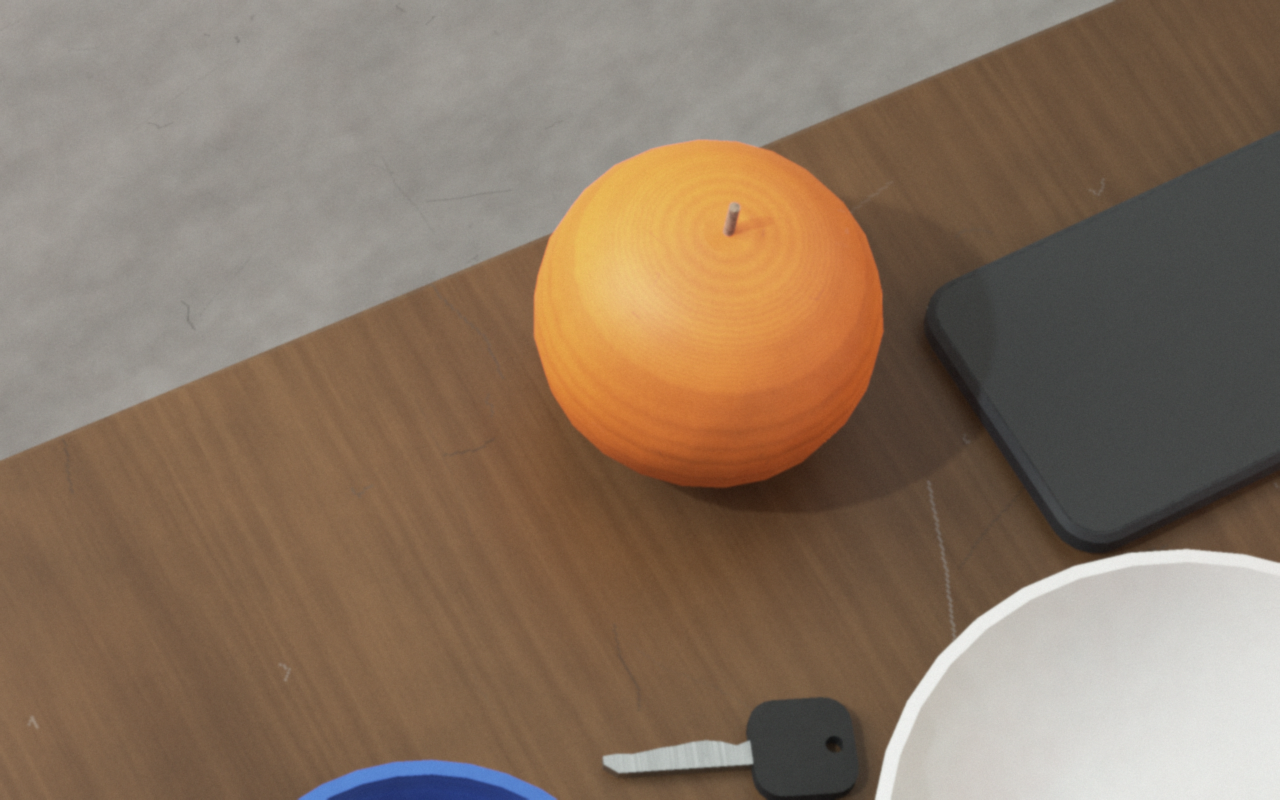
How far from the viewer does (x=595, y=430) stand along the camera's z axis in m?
1.015

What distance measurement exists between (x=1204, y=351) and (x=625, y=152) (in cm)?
57.3

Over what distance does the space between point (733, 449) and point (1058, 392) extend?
0.094 metres

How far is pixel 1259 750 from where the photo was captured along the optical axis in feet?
3.368

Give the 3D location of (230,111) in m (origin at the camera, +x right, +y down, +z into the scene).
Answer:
(-0.127, -0.090, 1.460)

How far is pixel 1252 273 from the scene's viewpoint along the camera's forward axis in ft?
3.550

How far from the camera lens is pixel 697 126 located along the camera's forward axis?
1634mm

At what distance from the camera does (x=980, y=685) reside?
1.008m

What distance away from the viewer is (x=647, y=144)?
64.02 inches

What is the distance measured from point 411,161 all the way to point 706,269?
56.3cm

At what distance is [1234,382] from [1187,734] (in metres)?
0.089

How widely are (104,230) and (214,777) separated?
505mm

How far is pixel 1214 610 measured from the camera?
102.3 cm

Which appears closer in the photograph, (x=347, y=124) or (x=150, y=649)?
(x=150, y=649)

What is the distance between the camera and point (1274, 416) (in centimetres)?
106.4

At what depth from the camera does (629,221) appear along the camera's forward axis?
39.49 inches

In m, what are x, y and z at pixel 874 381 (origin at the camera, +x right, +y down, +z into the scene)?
(0.053, -0.004, 1.067)

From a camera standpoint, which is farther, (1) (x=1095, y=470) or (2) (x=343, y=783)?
(1) (x=1095, y=470)

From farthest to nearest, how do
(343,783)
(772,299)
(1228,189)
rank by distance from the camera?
(1228,189) > (772,299) > (343,783)

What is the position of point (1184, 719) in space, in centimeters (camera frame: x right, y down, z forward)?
(11.9, 7.0, 102.7)

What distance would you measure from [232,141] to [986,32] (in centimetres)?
33.4

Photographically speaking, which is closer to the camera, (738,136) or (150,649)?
(150,649)

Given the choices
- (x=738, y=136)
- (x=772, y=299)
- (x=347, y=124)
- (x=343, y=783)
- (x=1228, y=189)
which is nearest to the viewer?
(x=343, y=783)
